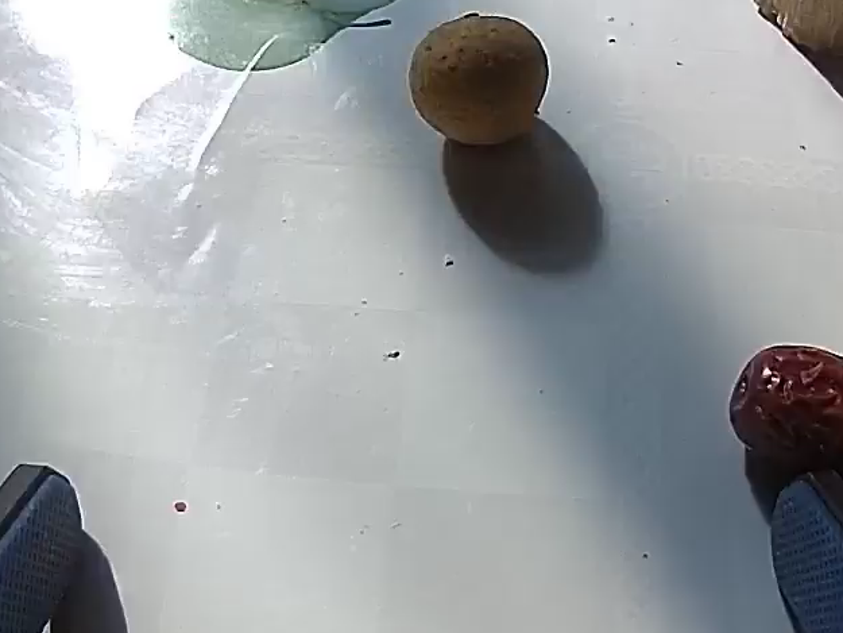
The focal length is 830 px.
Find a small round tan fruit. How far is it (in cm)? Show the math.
Pixel: (478, 77)
Edges: (410, 73), (545, 86)
Size in pixels = √((545 − 410)² + (86 − 73)²) = 136 px
Real size ≈ 2.3 cm
Distance from the camera = focal length × real size ÷ size in pixels = 830 × 2.3 ÷ 136 = 14.0 cm
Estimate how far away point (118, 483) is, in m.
0.11
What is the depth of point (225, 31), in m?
0.17
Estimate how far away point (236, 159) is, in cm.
15.0
